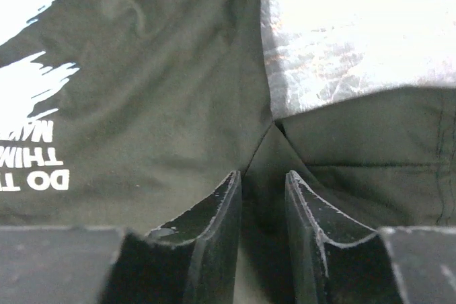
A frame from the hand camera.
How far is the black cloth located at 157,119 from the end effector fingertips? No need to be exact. 7 cm
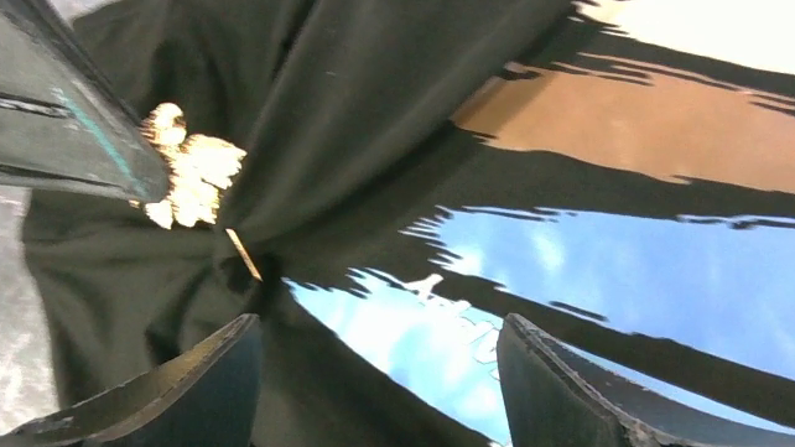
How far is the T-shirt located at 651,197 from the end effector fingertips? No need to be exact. 10 cm
